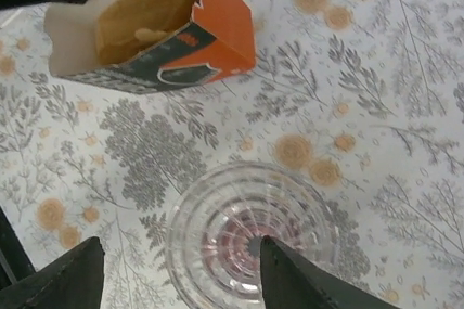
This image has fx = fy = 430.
the brown paper coffee filter near (156, 9) distance from fingertips: 24.3 centimeters
